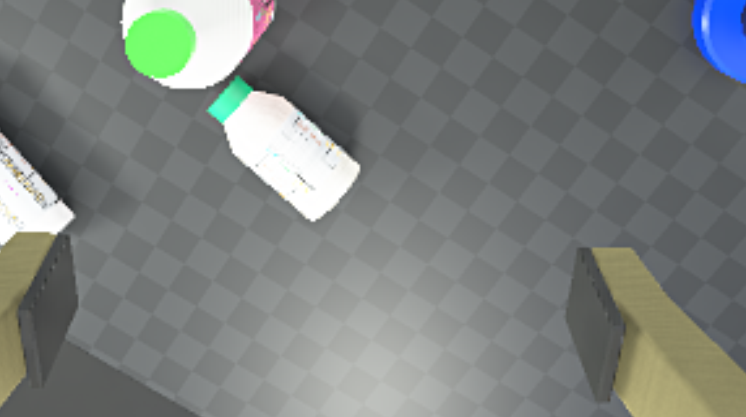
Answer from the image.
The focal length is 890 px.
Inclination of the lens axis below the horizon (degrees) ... 70°
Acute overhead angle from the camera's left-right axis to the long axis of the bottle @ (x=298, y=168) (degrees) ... 44°
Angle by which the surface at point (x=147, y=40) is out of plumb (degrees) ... 90°
